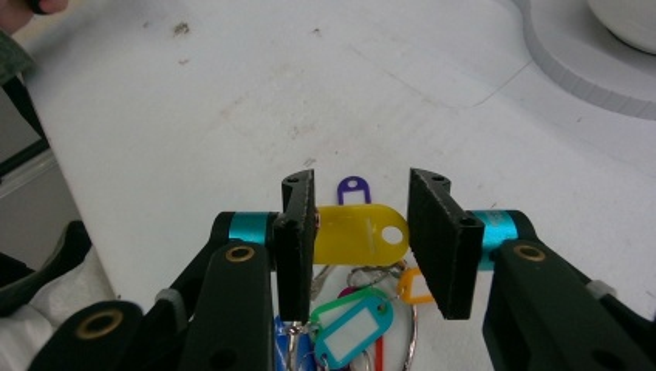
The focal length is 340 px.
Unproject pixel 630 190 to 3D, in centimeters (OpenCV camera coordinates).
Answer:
(18.0, 0.4, 19.9)

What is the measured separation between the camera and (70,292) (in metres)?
0.34

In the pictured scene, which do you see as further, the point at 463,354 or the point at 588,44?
the point at 588,44

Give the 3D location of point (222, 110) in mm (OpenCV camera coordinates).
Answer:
(-93, -65, 294)

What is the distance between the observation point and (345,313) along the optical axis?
0.611 ft

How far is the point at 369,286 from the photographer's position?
0.662 ft

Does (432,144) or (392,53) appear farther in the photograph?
(392,53)

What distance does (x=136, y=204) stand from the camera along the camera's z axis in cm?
26.4

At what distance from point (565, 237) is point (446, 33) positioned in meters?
0.19

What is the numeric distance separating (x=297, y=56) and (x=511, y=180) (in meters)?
0.21

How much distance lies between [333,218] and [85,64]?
39.4cm

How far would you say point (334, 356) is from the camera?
0.585 ft

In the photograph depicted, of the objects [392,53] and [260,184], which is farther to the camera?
[392,53]

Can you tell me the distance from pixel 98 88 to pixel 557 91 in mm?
415

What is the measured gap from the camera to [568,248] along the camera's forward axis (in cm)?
19.2

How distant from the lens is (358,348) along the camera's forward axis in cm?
17.9

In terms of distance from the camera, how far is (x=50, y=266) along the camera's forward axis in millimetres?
392

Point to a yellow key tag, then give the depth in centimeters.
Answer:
(351,232), 11.8 centimeters
